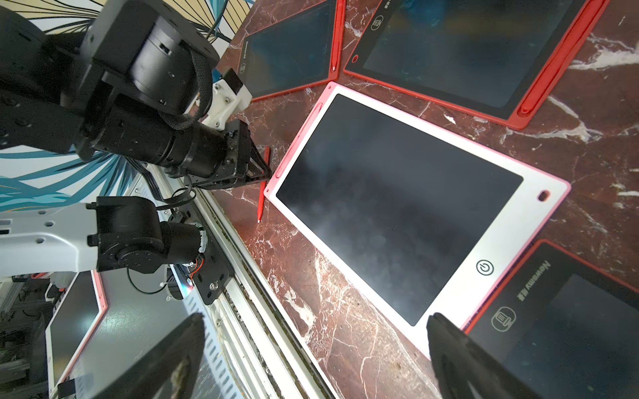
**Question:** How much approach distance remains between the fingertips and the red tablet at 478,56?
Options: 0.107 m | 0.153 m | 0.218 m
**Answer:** 0.218 m

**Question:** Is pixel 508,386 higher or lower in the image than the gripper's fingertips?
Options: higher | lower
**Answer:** lower

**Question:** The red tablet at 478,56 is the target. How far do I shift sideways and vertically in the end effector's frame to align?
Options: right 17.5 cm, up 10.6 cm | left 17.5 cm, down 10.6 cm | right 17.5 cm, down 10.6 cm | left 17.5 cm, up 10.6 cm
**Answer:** right 17.5 cm, up 10.6 cm

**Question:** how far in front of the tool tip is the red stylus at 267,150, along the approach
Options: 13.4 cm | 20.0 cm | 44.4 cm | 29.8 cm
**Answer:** 29.8 cm

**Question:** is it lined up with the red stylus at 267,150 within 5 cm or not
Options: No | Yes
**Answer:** No

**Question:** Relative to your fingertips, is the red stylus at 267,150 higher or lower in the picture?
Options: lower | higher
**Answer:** higher

